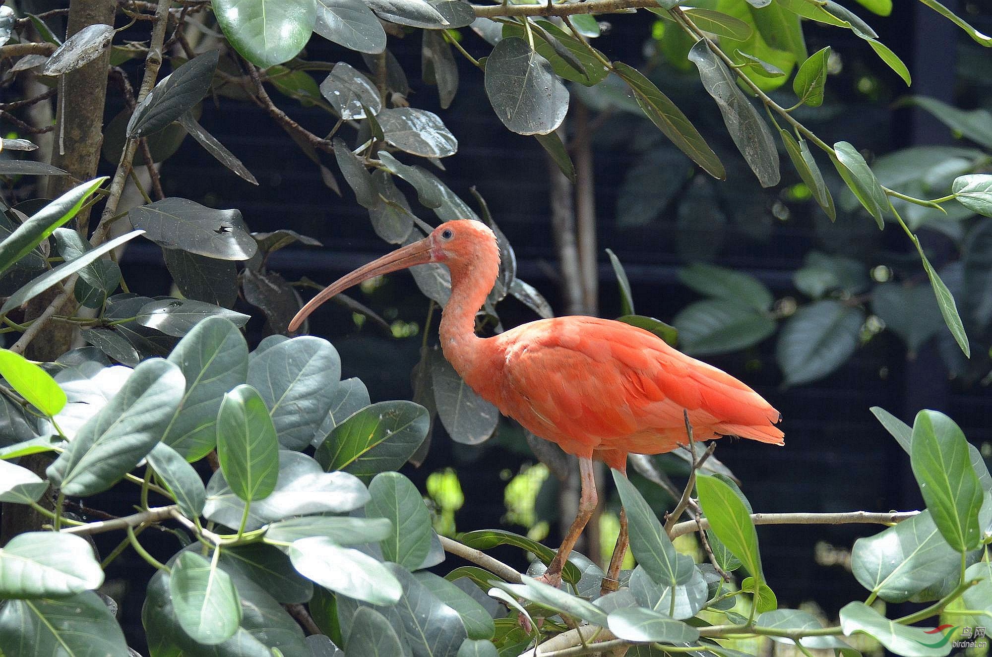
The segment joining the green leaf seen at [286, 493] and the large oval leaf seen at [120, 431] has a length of 14.2 centimetres.
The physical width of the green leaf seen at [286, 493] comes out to 5.4 centimetres.
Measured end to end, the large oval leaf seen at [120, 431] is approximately 13.3 centimetres.
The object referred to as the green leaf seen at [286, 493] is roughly 13.2 centimetres long.
